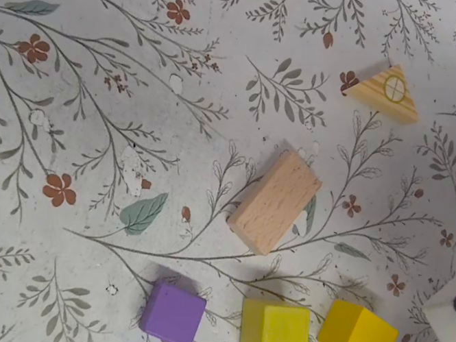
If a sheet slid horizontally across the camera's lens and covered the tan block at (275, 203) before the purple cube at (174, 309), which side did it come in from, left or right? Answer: Right.
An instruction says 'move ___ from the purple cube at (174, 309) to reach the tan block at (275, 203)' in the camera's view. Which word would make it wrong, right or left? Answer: Left.
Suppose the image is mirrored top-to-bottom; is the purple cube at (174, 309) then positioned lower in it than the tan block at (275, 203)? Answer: No.
